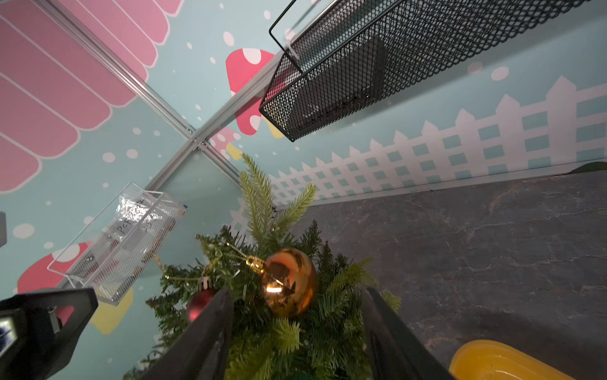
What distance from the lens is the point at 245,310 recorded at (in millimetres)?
183

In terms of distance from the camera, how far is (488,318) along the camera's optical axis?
12.73 inches

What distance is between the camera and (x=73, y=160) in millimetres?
569

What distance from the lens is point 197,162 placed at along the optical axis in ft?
2.61

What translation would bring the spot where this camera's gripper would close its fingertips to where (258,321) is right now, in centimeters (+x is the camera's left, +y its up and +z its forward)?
(3.6, -6.0, 8.9)

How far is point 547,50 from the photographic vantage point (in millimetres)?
310

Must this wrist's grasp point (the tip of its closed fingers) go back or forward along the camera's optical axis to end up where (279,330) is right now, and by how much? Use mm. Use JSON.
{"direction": "forward", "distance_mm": 72}

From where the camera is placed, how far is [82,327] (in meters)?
0.19

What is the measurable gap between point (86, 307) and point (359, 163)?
57.0 cm

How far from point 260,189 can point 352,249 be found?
0.39m

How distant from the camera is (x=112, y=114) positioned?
2.102 ft

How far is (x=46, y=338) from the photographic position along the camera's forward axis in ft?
0.56

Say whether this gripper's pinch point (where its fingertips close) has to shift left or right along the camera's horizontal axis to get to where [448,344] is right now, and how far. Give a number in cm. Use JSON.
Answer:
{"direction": "right", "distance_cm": 23.6}

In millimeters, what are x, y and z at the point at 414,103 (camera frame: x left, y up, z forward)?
(-235, 154, 430)

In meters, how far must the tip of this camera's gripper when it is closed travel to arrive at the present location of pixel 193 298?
0.11

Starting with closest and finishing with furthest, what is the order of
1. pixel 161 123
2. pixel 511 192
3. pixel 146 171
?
pixel 511 192
pixel 146 171
pixel 161 123

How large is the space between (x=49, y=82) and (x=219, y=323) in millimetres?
849

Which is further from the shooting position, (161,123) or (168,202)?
(161,123)

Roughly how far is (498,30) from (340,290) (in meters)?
0.27

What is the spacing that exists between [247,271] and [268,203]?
81 mm

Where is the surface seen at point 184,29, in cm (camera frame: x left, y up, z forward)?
(27.4, 34.6, 50.9)

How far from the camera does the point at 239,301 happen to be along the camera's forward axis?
7.15 inches

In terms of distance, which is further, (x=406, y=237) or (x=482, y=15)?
(x=406, y=237)

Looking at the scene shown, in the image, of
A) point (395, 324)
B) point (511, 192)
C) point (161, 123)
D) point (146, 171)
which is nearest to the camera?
point (395, 324)

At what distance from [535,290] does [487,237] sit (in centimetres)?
9.4

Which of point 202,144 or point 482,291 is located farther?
point 202,144

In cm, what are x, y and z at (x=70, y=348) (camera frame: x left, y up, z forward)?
(19.6, -13.1, 18.2)
